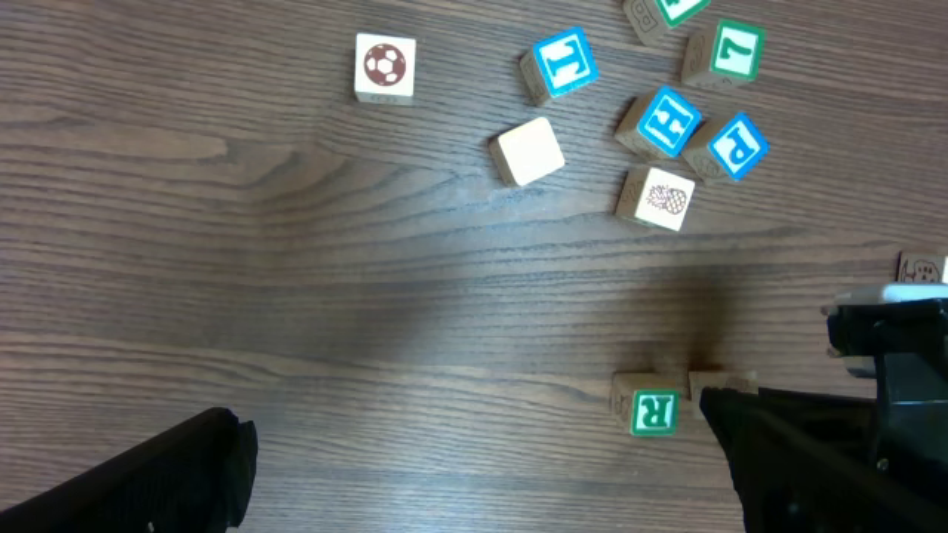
> Shifting my gaze from the plain pale cube at (525,148) to the pale patterned cube at (382,52) in this shot, do my eyes move left or right?
Left.
> To put a marker next to the pale patterned cube at (382,52) on the side farthest from the plain pale cube at (525,148), should it go on the right or left of the pale patterned cube at (382,52) in the photo?
Left.
